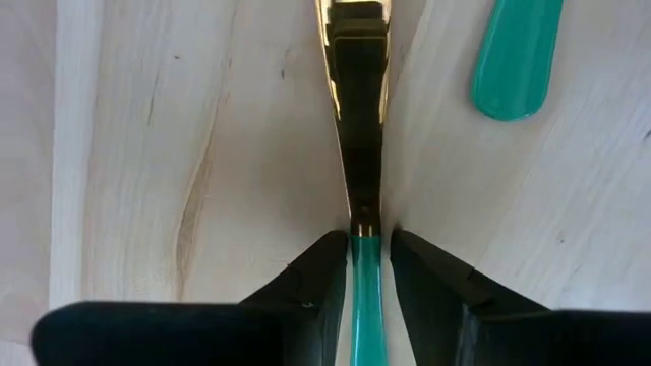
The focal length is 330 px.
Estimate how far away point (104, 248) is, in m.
0.111
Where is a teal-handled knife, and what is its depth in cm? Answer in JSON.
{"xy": [353, 20], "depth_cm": 8.2}
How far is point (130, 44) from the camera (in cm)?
9.0
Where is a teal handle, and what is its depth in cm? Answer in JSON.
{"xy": [516, 54], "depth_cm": 8.6}
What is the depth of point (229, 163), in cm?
10.0
